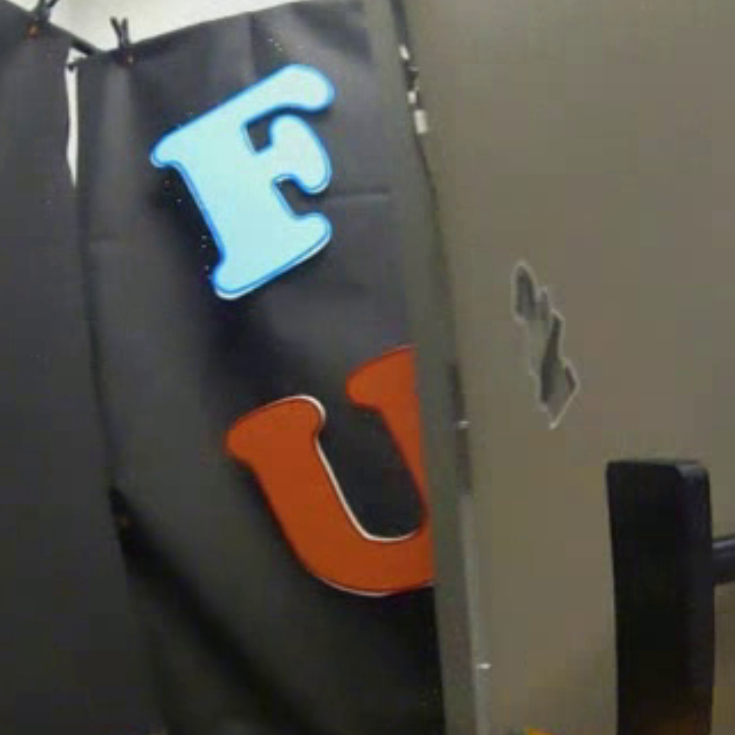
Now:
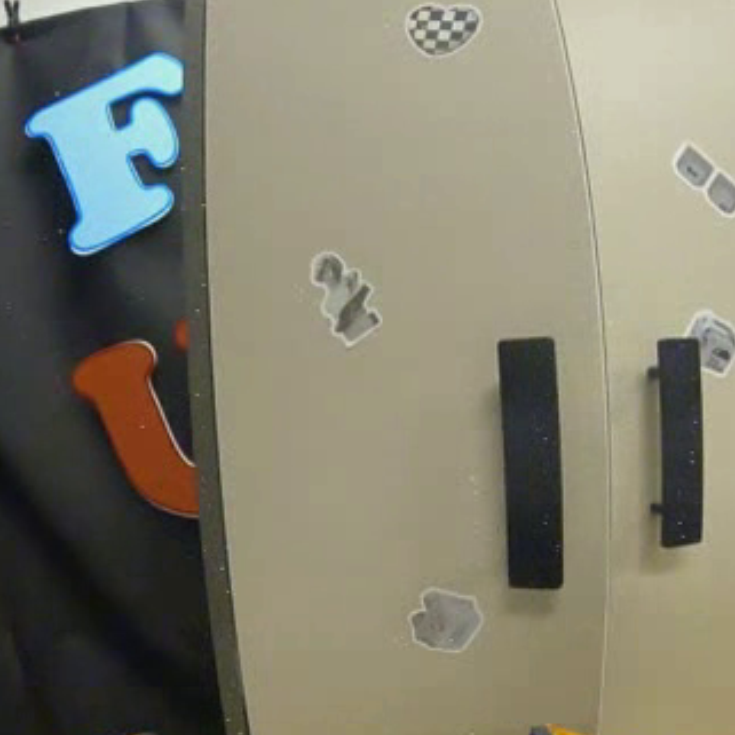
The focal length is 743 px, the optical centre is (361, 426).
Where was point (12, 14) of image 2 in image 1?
[122, 34]
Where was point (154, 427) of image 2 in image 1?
[324, 494]
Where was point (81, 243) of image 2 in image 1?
[226, 285]
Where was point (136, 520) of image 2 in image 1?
[308, 601]
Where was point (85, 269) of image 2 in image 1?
[234, 314]
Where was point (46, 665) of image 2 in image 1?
out of view
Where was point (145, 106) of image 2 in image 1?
[286, 124]
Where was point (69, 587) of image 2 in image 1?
[232, 672]
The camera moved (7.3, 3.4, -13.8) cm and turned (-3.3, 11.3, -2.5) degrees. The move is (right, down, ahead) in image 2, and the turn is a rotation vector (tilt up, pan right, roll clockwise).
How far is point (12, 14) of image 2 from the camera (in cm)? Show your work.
Same point in image 1: (122, 34)
Lens distortion: too large to triangulate
Depth by eye ≈ 94.5 cm
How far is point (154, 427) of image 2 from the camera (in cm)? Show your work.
Same point in image 1: (324, 494)
Lens distortion: too large to triangulate
Depth by eye ≈ 105.3 cm
